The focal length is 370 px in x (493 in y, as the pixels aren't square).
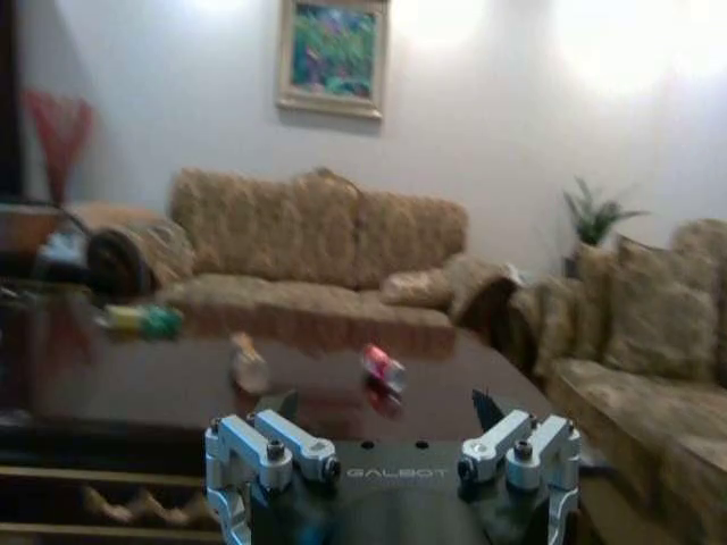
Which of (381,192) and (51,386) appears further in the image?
(381,192)

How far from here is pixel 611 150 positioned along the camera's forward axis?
289.9 cm

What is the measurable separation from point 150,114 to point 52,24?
0.78 m

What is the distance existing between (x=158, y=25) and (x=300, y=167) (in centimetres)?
126.4

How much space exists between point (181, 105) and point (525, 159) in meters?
2.64

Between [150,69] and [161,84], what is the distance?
0.11m

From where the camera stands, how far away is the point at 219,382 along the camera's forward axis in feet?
2.97

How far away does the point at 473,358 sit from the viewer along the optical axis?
127.7 cm

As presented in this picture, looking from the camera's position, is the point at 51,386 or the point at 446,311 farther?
the point at 446,311

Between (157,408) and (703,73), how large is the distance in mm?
3718

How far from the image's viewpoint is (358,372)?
1.05 metres

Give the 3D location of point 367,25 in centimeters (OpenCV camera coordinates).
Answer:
(0.3, -139.8, 269.6)

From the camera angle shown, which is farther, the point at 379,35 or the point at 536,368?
the point at 379,35

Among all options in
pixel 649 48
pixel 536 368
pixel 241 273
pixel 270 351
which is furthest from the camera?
pixel 649 48

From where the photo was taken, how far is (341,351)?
1194 mm

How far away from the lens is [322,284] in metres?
2.50

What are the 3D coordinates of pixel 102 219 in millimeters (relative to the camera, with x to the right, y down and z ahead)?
(-1644, -275, 2269)

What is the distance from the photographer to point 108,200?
2.76 m

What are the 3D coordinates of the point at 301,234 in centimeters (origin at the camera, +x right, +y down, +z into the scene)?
(-44.9, -22.8, 252.7)

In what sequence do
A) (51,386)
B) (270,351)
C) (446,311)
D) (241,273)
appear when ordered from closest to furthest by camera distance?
(51,386) → (270,351) → (446,311) → (241,273)

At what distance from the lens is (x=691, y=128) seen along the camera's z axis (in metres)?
2.77

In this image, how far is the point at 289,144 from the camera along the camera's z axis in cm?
279.3

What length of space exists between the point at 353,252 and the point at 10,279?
75.99 inches
